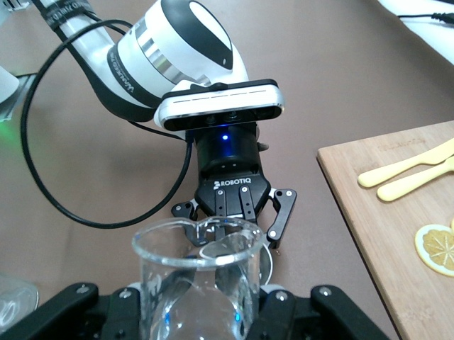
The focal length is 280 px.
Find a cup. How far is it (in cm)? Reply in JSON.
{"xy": [201, 265], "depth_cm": 9.9}
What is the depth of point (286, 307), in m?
0.104
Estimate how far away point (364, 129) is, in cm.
44.9
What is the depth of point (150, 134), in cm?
51.7
